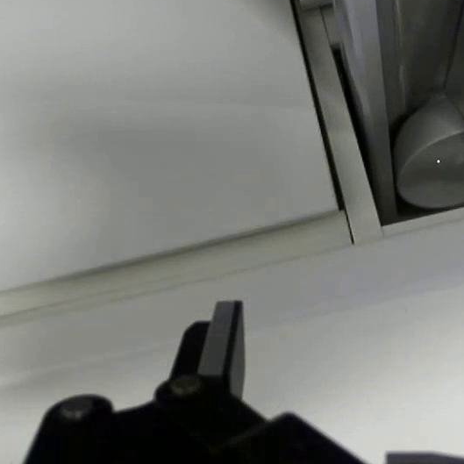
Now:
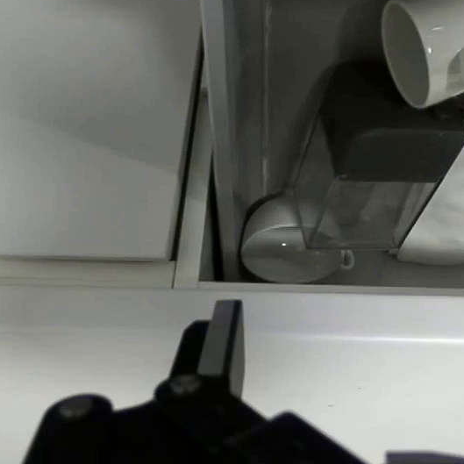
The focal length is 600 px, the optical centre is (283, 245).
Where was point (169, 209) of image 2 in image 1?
[319, 150]
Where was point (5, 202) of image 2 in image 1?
[131, 194]
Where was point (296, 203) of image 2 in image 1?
[455, 104]
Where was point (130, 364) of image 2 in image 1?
[329, 343]
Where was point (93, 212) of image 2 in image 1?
[232, 179]
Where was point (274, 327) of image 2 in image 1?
out of view
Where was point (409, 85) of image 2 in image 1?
out of view
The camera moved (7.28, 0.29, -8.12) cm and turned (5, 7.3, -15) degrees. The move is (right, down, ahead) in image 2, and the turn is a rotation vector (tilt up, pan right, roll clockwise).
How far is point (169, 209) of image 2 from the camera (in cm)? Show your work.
Same point in image 1: (319, 150)
Lens distortion: small
Without the rotation = (319, 150) rotated by (-5, -7.3, 15) degrees = (260, 205)
Parallax in x = 260 - 169 = 91 px
Pixels from centre = 260 - 283 = -23 px
Depth = (focal length · move right - pixels from centre · move ahead) / parallax = (600 · 7.28 - (-23) · (-8.12)) / 91 = (4368 - 186.76) / 91 = 4181.24 / 91 = 45.9 cm
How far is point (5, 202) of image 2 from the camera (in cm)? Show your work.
Same point in image 1: (131, 194)
Lens distortion: small
Without the rotation = (131, 194) rotated by (-5, -7.3, 15) degrees = (61, 196)
Parallax in x = 61 - 5 = 56 px
Pixels from centre = 61 - 283 = -222 px
Depth = (focal length · move right - pixels from centre · move ahead) / parallax = (600 · 7.28 - (-222) · (-8.12)) / 56 = (4368 - 1802.64) / 56 = 2565.36 / 56 = 45.8 cm
